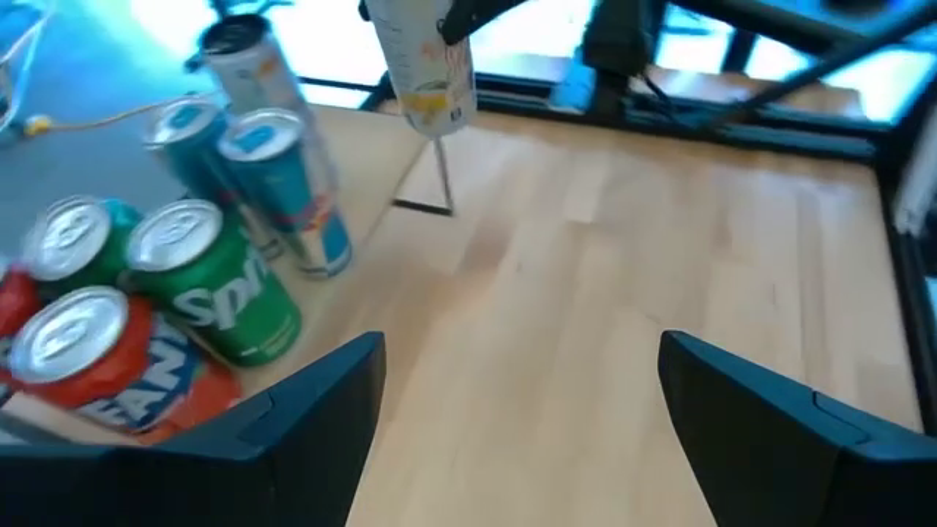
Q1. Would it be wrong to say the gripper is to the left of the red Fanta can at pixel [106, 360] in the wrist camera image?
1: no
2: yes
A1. 2

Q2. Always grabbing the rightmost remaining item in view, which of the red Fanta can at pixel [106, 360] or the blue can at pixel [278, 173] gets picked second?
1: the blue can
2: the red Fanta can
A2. 2

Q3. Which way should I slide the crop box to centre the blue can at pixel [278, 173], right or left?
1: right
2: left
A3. 2

